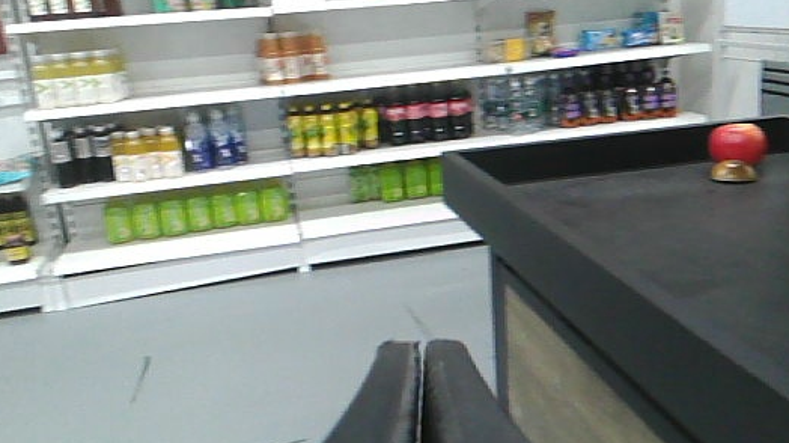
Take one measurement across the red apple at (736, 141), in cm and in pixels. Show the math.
True size ≈ 9.9 cm
Opposite edges: (708, 138), (766, 145)
Size in pixels = √((766 - 708)² + (145 - 138)²) = 58 px
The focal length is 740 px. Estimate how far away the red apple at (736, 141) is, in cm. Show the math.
Depth = focal length × true size / size in pixels = 740 × 9.9 / 58 = 126.3 cm
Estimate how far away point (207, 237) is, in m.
2.96
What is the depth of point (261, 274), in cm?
292.7
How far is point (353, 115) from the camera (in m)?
2.98
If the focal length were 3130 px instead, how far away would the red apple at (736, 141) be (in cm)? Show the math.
Depth = focal length × true size / size in pixels = 3130 × 9.9 / 58 = 534.3 cm
